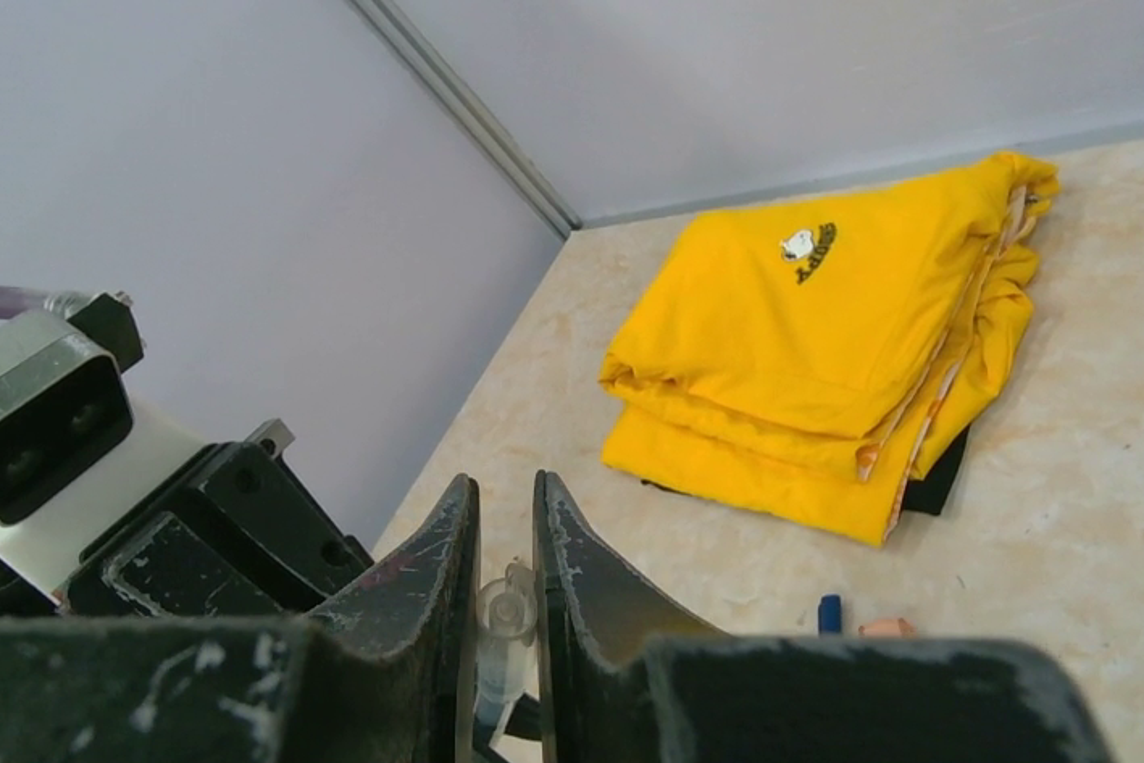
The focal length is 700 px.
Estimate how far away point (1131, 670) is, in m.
0.314
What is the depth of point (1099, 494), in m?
0.363
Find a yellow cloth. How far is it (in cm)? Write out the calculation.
Position in the image: (826, 323)
Edge pixels: (662, 270), (1009, 366)
Span in the image = sqrt((1009 - 662)**2 + (366 - 270)**2) = 360 px
Actual span ~ 27.4 cm
Distance = focal length * actual span / span in the image = 700 * 27.4 / 360 = 53.3 cm
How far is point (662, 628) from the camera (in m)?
0.074
